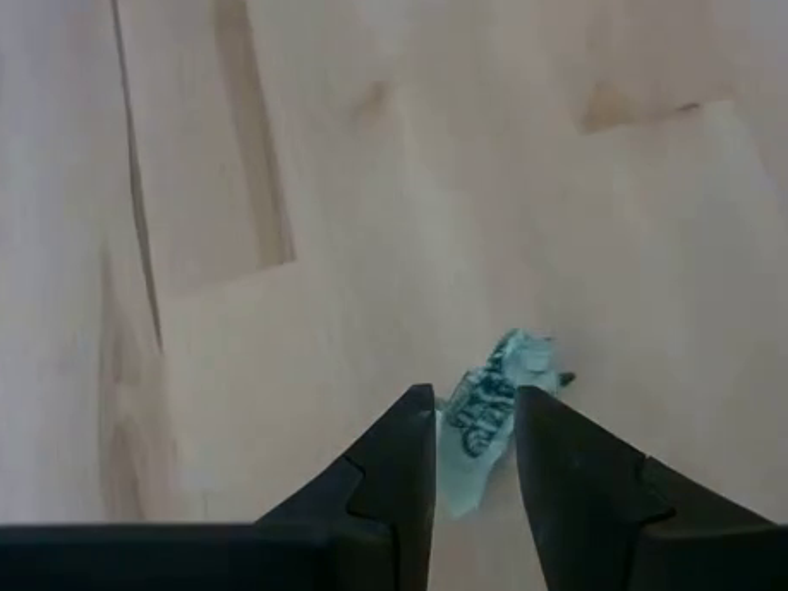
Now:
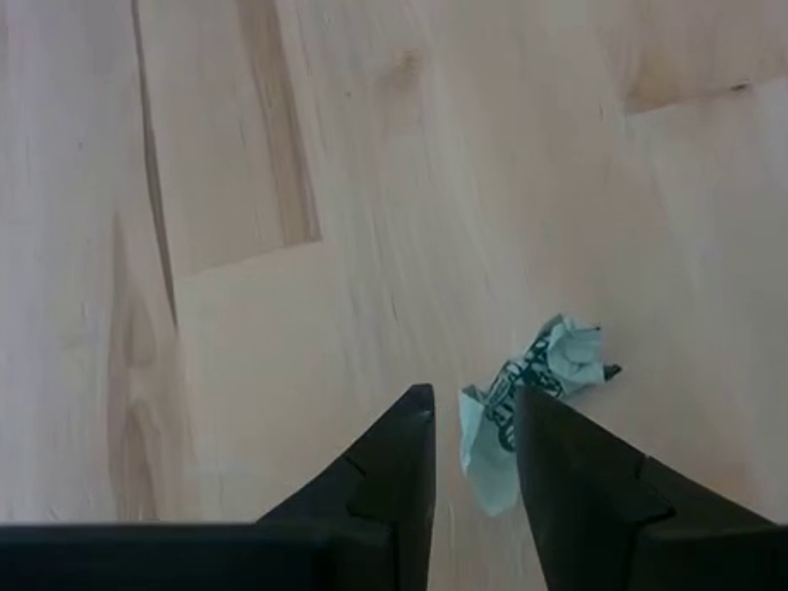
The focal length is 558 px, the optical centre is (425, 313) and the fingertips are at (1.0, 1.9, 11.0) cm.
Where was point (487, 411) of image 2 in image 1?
[449, 418]
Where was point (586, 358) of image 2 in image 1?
[541, 367]
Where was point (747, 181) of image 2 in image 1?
[695, 197]
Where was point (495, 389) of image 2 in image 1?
[455, 397]
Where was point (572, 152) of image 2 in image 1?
[530, 172]
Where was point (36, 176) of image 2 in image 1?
[29, 205]
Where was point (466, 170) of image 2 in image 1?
[431, 192]
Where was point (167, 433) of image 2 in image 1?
[154, 448]
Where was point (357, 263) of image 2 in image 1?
[331, 282]
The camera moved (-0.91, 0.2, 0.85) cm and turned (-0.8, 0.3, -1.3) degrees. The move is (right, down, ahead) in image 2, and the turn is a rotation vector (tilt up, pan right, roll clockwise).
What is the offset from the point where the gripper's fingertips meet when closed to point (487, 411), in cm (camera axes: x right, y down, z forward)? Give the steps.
Match in image 1: (449, 418)
Lens distortion: small
With the camera's turn undone = (449, 418) rotated by (0.8, -0.3, 1.3) degrees = (444, 410)
Disparity in x = 444 - 487 = -43 px
Pixels from centre = 444 - 425 = 19 px
Depth = (focal length * move right - pixels from centre * move ahead) / disparity = (558 * (-0.91) - 19 * 0.85) / (-43) = (-507.78 - 16.15) / (-43) = -523.93 / (-43) = 12.2 cm
Right of the camera = (x - centre x) * depth / focal length = (487 - 425) * 12.2 / 558 = 1.4 cm
Down from the camera = (y - centre y) * depth / focal length = (411 - 313) * 12.2 / 558 = 2.1 cm
From the fingertips = (right, down, depth) - fingertips = (1.4, 2.1, 12.2) - (1.0, 1.9, 11.0) = (0.4, 0.2, 1.2) cm
Between the fingers? maybe
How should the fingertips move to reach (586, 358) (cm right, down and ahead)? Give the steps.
Match in image 1: (541, 367)
Lens distortion: small
With the camera's turn undone = (541, 367) rotated by (0.8, -0.3, 1.3) degrees = (537, 362)
Disparity in x = 537 - 586 = -49 px
Pixels from centre = 537 - 425 = 112 px
Depth = (focal length * move right - pixels from centre * move ahead) / disparity = (558 * (-0.91) - 112 * 0.85) / (-49) = (-507.78 - 95.2) / (-49) = -602.98 / (-49) = 12.3 cm
Right of the camera = (x - centre x) * depth / focal length = (586 - 425) * 12.3 / 558 = 3.5 cm
Down from the camera = (y - centre y) * depth / focal length = (358 - 313) * 12.3 / 558 = 1.0 cm
From the fingertips = (right, down, depth) - fingertips = (3.5, 1.0, 12.3) - (1.0, 1.9, 11.0) = (2.5, -0.9, 1.3) cm
Between the fingers? no
